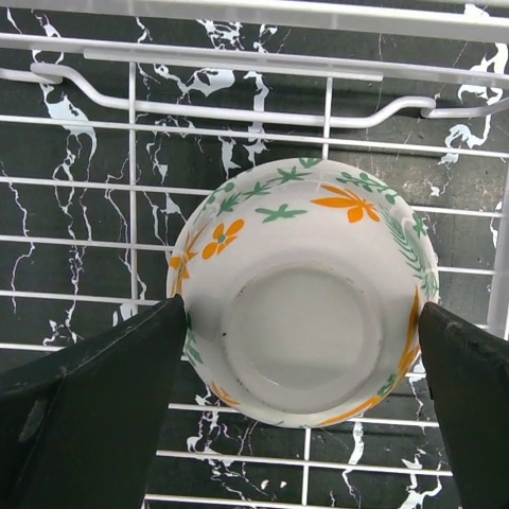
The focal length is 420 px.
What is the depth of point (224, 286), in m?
0.14
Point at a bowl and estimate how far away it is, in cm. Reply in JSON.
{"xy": [304, 273], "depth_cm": 13.1}
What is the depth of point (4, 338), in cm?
24.4
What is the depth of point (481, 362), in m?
0.09
